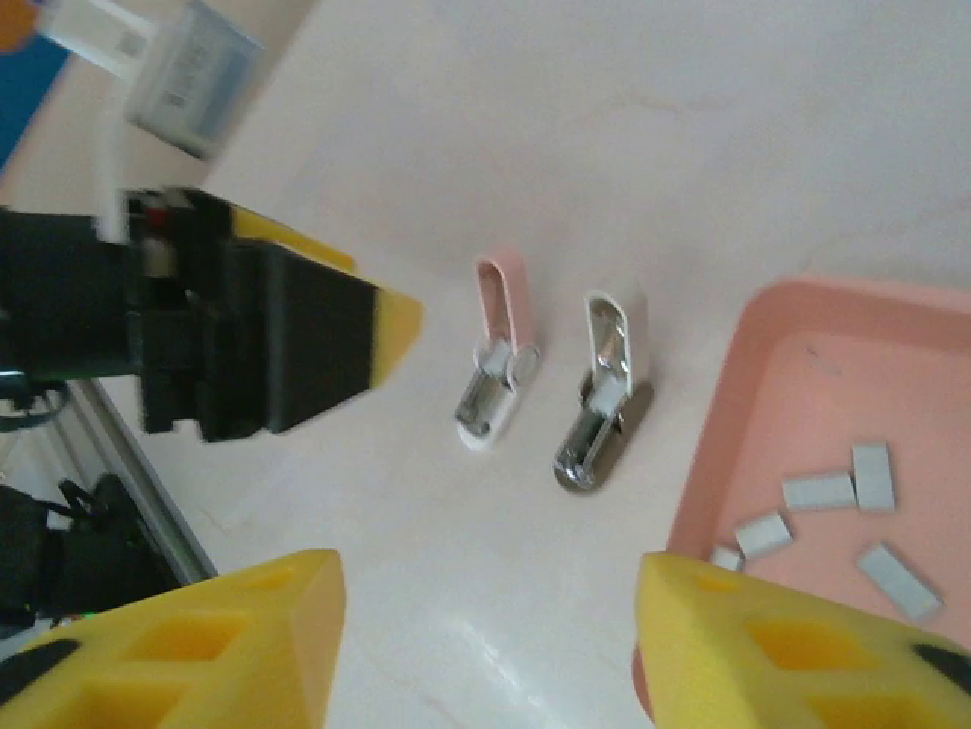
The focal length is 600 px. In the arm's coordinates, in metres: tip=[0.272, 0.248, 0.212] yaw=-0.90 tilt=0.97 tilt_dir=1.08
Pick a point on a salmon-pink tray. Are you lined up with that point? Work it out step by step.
Salmon-pink tray: at (818, 378)
Where the gripper would land, going straight down: (721, 599)
Gap right in the picture ≈ 0.053 m
Gap up in the picture ≈ 0.089 m
Picture right, in the arm's axes = (cos(yaw), sin(yaw)) = (cos(-0.90), sin(-0.90)) = (0.622, -0.783)
Picture up, in the arm's axes = (-sin(yaw), cos(yaw)) = (0.783, 0.622)
Move = gap right × picture right + gap up × picture up = 0.053 × (0.622, -0.783) + 0.089 × (0.783, 0.622) = (0.103, 0.014) m
New position = tip + move = (0.272, 0.248) + (0.103, 0.014) = (0.375, 0.262) m
Distance to move = √(0.103² + 0.014²) = 0.104 m
Lined up (within 0.02 m)? 0.104 ≥ 0.02, so no
